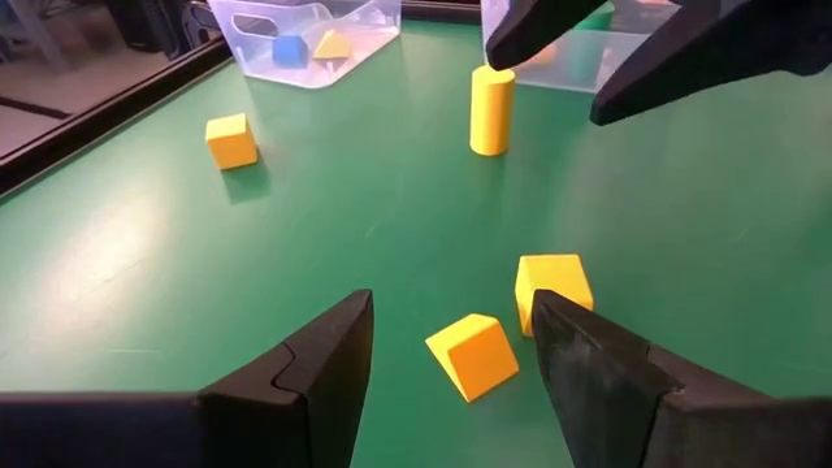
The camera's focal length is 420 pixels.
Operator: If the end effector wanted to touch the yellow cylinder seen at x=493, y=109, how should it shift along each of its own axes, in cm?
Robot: right: 4.3; up: 3.9; forward: 22.3
